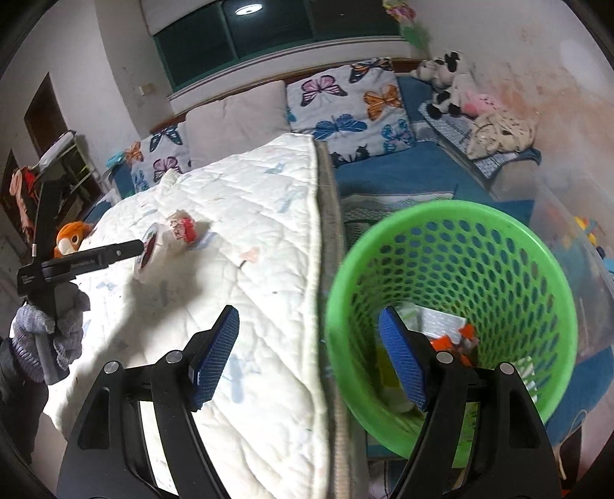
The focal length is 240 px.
The distance between the camera and pixel (114, 324) comes out to twenty-four centimetres.
In this photo, of pixel (260, 136) and pixel (484, 112), the one closer to the camera is pixel (484, 112).
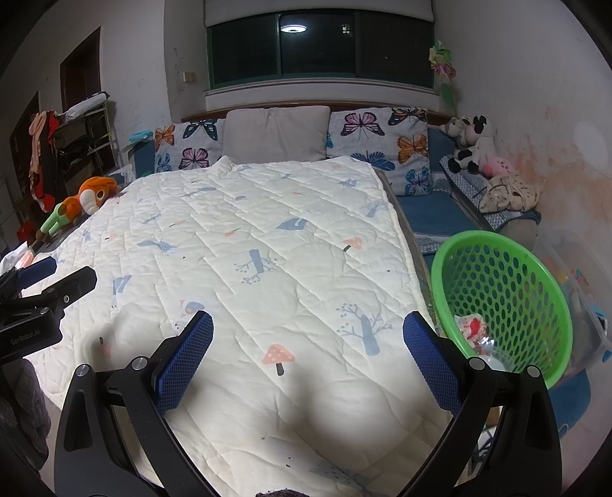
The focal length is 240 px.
The distance between the camera and pixel (389, 94) comes out to one hundred fifty-eight centimetres.
In this photo, of pixel (152, 218) and pixel (147, 99), the one closer to the camera is pixel (152, 218).
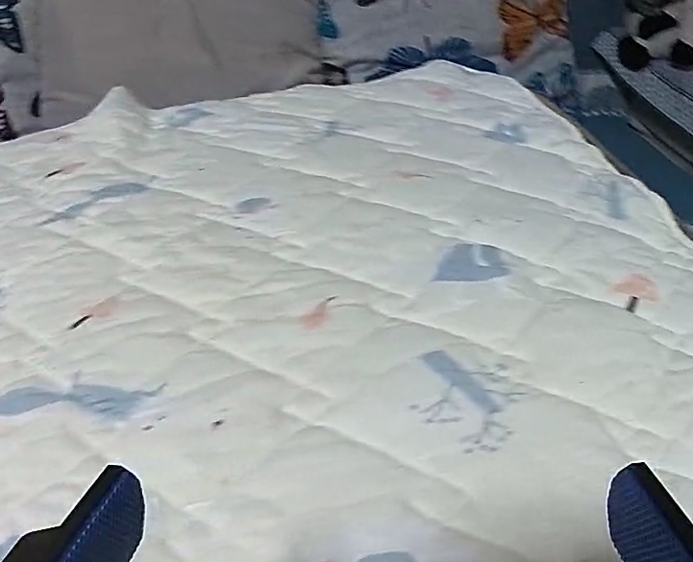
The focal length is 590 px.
The distance between the camera and pixel (542, 470) comes out to twenty-three centimetres.
In this photo, of pixel (659, 208) and pixel (36, 166), the one closer to the camera is pixel (659, 208).
